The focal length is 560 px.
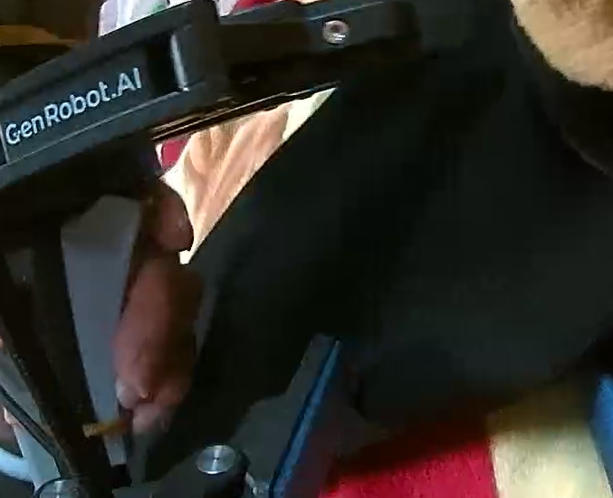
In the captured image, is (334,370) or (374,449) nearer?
(334,370)

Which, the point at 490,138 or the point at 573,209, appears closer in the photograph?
the point at 573,209

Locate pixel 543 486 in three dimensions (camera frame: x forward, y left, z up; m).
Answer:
(0.104, -0.048, -0.052)

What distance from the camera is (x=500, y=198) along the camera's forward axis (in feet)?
0.380

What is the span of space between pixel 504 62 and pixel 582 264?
55mm

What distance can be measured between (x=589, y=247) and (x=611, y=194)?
11 mm

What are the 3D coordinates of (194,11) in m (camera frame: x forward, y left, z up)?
(0.085, 0.020, 0.038)

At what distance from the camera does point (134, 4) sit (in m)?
0.869

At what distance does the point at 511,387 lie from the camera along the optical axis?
102mm

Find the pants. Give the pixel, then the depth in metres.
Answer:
[453, 219], 0.126 metres

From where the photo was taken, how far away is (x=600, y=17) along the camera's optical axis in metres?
0.065

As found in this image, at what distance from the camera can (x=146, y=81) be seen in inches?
3.54

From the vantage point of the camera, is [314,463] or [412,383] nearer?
[314,463]

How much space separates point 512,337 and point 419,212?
0.043 metres

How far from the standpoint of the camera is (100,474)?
0.078m

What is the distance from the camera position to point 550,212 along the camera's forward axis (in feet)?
0.343

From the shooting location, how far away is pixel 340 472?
0.517ft

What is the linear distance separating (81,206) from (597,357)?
0.433 ft
